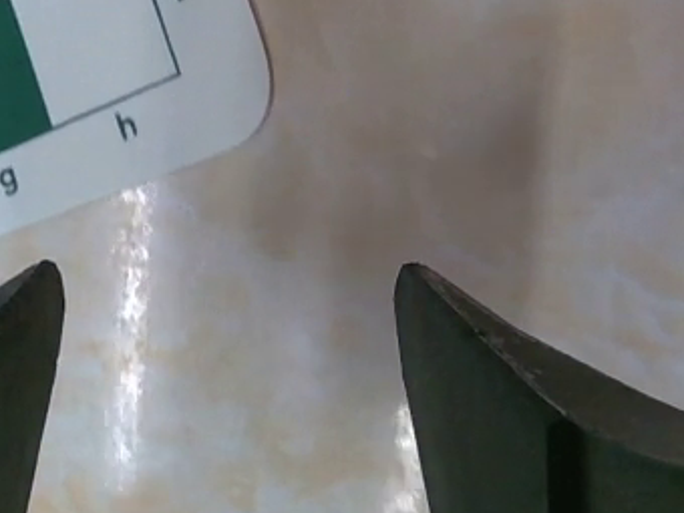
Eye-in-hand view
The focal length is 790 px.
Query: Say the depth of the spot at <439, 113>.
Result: 16.8 centimetres
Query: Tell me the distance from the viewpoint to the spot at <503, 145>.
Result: 16.6 centimetres
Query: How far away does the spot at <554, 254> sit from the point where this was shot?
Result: 16.7 centimetres
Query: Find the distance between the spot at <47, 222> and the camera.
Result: 19.3 centimetres
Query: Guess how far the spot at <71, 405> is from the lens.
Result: 20.0 centimetres
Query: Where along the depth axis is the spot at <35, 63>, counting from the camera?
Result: 18.6 centimetres
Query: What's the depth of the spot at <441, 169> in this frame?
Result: 17.0 centimetres
